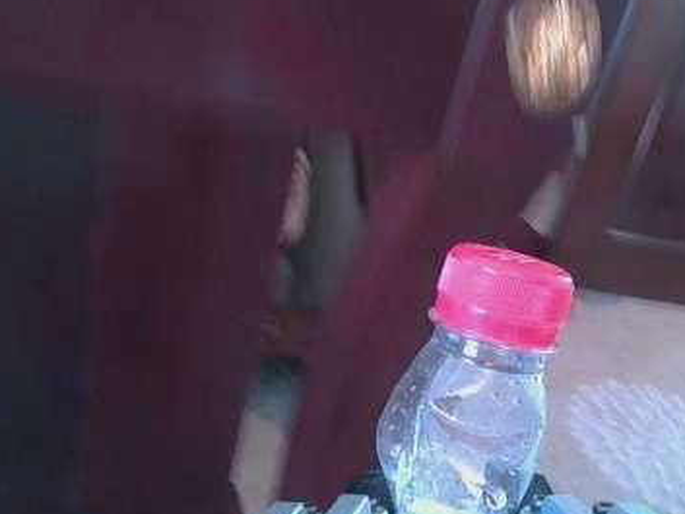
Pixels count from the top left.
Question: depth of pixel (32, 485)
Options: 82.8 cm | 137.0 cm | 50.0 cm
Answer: 82.8 cm

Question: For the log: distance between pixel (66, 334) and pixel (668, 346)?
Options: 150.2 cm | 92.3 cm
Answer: 150.2 cm

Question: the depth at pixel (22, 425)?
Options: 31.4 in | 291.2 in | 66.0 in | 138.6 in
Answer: 31.4 in

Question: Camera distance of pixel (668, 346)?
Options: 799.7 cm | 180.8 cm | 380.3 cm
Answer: 180.8 cm

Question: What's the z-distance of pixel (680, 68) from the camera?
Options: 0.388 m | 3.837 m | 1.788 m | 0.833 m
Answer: 1.788 m

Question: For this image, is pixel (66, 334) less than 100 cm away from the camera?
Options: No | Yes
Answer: Yes

